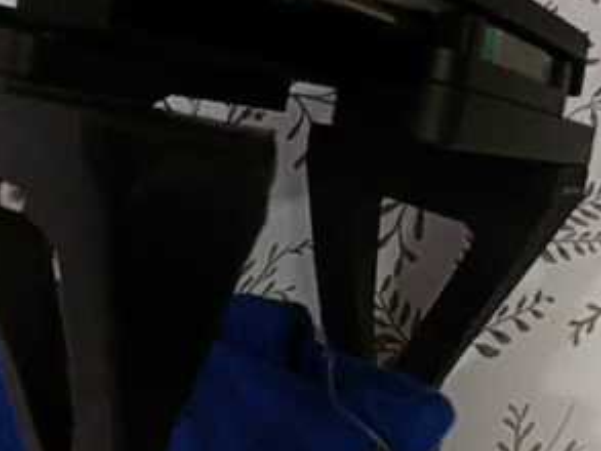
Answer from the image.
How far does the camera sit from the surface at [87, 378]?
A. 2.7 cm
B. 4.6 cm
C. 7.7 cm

C

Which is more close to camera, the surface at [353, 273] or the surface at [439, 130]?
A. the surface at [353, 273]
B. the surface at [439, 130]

B

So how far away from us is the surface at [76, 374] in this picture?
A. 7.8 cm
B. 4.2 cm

A

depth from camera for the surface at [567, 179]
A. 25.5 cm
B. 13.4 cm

B

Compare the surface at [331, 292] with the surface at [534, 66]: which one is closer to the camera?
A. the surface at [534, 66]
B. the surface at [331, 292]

A

